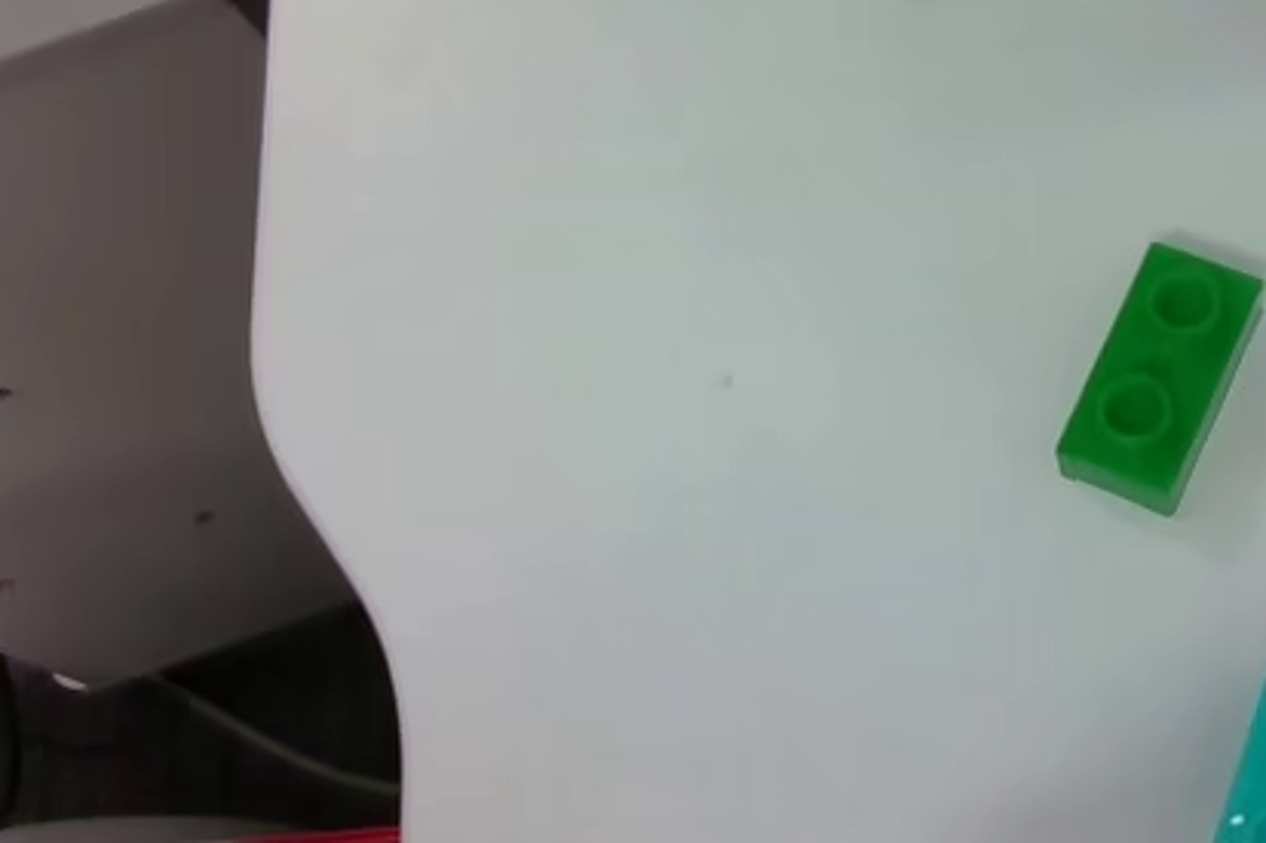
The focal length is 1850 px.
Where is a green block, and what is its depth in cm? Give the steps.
Pixel: (1154, 375)
Edges: (1110, 489), (1212, 259)
Size in pixels = √((1212 - 1110)² + (489 - 259)²) = 252 px
Physical size ≈ 3.3 cm
Depth = focal length × physical size / size in pixels = 1850 × 3.3 / 252 = 24.2 cm
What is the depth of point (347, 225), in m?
0.270
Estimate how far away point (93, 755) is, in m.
1.042
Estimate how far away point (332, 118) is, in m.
0.277
